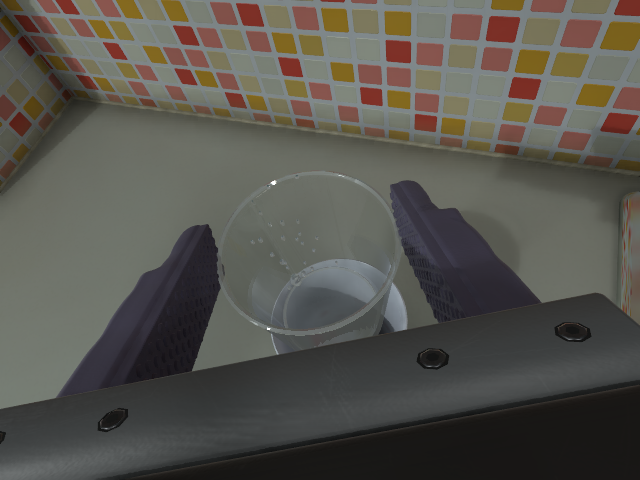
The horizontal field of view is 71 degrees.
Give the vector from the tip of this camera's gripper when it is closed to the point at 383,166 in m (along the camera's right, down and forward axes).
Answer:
(0.068, -0.067, 0.251)

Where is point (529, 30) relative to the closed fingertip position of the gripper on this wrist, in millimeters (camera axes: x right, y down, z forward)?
(152, -141, 127)

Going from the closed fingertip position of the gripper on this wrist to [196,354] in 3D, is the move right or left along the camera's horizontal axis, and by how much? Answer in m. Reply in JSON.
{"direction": "left", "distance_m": 0.032}

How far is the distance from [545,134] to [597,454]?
1.281 feet

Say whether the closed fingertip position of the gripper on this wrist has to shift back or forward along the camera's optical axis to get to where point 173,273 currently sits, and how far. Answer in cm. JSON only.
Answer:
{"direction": "back", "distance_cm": 4.1}

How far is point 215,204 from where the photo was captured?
17.58 inches

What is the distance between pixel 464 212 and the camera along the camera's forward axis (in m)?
0.397

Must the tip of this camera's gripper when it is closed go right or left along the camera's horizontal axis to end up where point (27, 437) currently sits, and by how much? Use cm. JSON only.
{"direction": "left", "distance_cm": 4.0}

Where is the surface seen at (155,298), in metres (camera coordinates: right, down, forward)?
(-0.047, 0.017, 0.129)

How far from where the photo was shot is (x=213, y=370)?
0.250 feet

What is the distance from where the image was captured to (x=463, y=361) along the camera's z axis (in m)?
0.066

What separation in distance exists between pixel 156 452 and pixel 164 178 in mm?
447

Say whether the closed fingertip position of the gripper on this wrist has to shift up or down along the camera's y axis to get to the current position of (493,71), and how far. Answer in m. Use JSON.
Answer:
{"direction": "up", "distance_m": 0.127}

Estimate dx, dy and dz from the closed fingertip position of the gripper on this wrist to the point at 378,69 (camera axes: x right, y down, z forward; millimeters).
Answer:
(56, -141, 196)

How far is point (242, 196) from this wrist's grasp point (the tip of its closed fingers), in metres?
0.273

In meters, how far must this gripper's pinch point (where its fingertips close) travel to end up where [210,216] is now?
0.274

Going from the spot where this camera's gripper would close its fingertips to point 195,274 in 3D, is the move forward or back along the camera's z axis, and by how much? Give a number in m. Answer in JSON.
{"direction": "back", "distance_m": 0.030}

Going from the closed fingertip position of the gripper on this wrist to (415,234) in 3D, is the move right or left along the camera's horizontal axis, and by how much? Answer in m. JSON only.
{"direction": "right", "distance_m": 0.035}

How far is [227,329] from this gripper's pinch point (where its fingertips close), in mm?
218

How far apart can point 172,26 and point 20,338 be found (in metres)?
0.315
